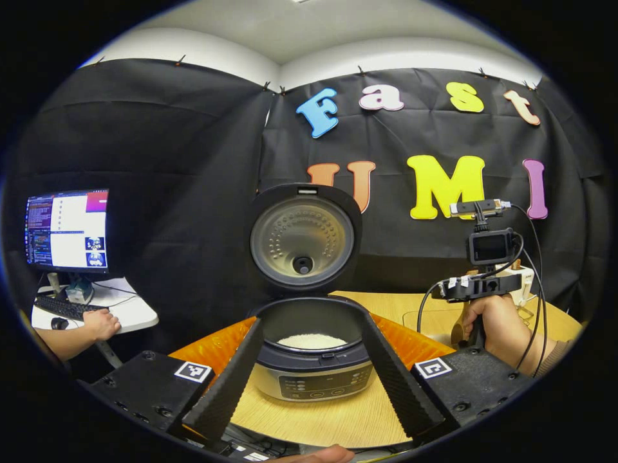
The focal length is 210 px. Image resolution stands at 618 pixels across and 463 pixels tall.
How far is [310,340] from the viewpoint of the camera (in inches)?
14.00

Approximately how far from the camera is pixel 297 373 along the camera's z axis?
17.4cm

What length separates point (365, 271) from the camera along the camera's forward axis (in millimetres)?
806

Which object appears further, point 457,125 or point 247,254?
point 457,125

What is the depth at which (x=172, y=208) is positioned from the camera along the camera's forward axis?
72.9 centimetres

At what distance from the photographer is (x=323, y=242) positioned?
383mm

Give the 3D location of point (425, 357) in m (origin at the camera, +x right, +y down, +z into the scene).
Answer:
(0.059, 0.072, 0.072)

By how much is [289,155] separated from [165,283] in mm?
898

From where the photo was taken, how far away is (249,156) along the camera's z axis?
0.97 m

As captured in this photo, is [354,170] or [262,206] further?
[354,170]

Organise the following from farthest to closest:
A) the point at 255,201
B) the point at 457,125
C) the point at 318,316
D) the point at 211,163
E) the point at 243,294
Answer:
the point at 243,294
the point at 211,163
the point at 457,125
the point at 318,316
the point at 255,201

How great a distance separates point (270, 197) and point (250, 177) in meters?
0.75

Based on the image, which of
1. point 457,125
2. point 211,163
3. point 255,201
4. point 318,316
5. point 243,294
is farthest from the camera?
point 243,294

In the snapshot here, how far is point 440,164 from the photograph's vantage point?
637 millimetres

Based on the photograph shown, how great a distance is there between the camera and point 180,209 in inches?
29.71

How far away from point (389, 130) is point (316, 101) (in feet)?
1.51

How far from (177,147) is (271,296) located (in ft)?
2.69

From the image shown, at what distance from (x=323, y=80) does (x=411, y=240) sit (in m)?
1.10

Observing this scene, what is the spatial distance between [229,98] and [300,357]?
122.6cm

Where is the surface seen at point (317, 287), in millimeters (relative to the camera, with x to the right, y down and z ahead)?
(17, 127, 390)

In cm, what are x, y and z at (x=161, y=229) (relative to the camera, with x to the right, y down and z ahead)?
(-62.1, -1.2, 70.1)

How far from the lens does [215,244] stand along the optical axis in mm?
866

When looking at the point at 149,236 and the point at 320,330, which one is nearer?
the point at 320,330
